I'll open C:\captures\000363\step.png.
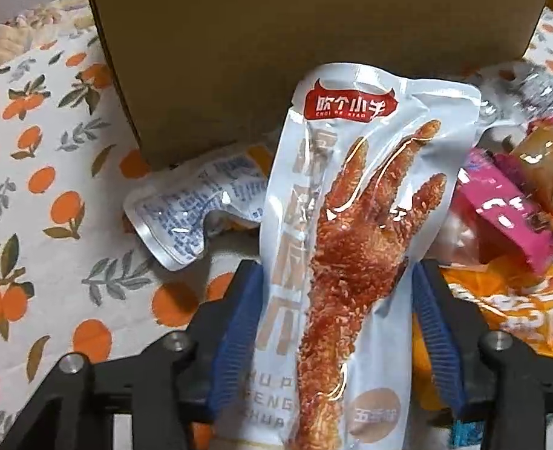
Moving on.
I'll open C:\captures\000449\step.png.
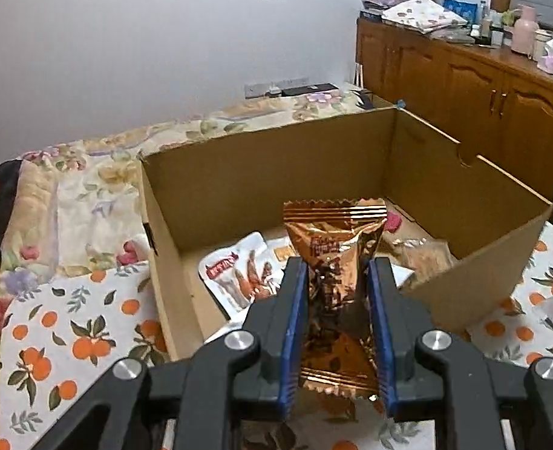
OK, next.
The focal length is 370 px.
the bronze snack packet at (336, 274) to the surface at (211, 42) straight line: 2071 mm
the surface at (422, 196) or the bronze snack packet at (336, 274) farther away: The surface at (422, 196)
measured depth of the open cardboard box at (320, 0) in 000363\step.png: 141 mm
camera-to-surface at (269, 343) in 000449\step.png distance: 87 mm
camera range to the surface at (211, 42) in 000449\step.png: 1882 mm
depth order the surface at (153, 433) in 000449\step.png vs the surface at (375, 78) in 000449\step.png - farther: The surface at (375, 78) in 000449\step.png
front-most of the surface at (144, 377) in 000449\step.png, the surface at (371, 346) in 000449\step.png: The surface at (144, 377) in 000449\step.png
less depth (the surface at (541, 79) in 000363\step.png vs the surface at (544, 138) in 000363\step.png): The surface at (544, 138) in 000363\step.png
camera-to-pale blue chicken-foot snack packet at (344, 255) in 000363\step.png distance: 112 mm
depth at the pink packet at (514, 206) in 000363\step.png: 134 mm
